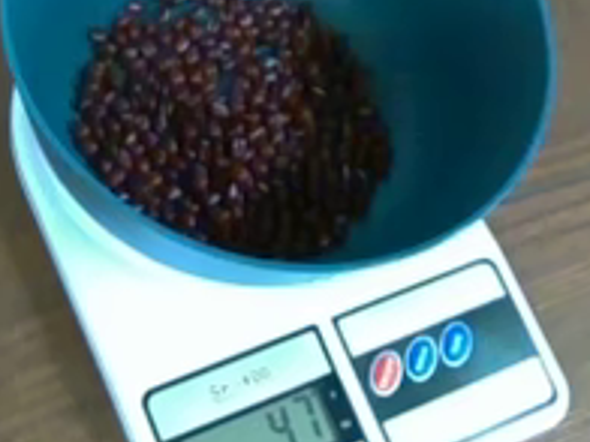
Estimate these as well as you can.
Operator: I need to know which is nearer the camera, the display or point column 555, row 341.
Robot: the display
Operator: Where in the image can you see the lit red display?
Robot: I can't see the lit red display here.
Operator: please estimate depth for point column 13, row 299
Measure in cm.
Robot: 34.4 centimeters
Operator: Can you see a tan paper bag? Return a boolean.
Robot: false
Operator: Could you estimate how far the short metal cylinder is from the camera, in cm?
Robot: I don't see the short metal cylinder anywhere in the frame.
